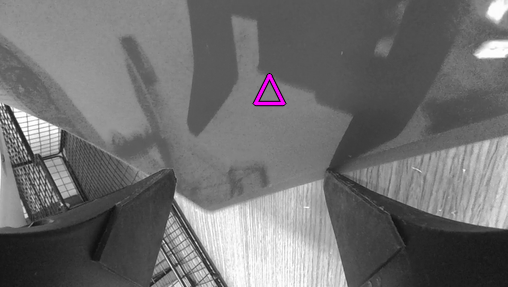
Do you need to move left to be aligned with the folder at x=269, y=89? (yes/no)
No.
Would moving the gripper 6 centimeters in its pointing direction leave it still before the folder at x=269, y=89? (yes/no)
No.
